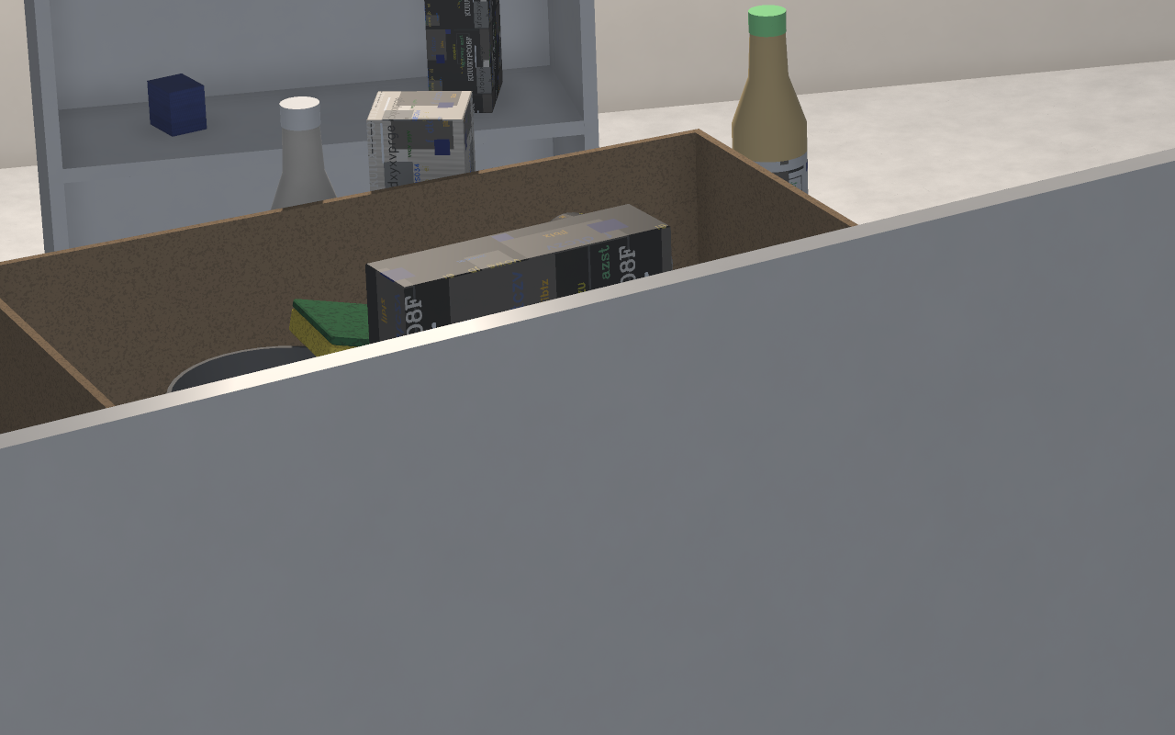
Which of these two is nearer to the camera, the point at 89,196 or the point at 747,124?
the point at 747,124

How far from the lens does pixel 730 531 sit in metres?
2.88

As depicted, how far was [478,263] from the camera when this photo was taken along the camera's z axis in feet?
9.38

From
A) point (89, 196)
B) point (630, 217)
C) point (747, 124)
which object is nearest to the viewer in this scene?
point (630, 217)

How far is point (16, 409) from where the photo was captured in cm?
320.3

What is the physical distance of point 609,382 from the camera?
2.79 meters

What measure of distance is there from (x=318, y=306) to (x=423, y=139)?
248 millimetres

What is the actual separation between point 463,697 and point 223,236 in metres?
0.64

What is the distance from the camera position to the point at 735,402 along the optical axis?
2849 millimetres

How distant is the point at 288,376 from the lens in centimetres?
267.4

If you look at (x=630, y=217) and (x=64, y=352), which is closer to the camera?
(x=630, y=217)

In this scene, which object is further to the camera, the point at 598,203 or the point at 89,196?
the point at 89,196

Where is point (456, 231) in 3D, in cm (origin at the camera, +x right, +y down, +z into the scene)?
(-9.9, -10.3, 343.2)

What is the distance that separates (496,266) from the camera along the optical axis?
285.5cm

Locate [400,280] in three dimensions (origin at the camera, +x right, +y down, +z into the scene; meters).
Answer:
(-0.117, -0.054, 2.836)

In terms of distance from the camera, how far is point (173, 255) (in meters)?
3.33

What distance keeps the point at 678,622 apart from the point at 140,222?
6.337ft

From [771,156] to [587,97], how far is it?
981 millimetres

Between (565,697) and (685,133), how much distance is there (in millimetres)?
758

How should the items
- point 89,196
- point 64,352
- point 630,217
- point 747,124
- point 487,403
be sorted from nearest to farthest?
1. point 487,403
2. point 630,217
3. point 64,352
4. point 747,124
5. point 89,196

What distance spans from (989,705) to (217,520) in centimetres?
62.3

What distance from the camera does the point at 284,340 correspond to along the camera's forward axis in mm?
3397

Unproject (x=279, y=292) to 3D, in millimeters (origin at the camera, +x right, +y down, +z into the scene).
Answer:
(-230, -56, 3382)
